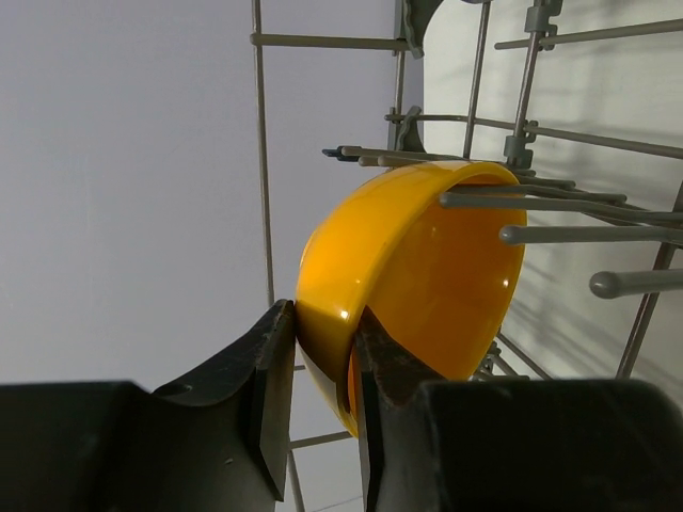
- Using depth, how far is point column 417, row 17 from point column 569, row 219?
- Best guess: 13.6 centimetres.
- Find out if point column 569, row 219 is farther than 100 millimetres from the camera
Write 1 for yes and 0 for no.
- 1
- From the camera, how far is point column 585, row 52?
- Around 20.8 centimetres.
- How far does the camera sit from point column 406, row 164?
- It's roughly 19.0 centimetres from the lens.
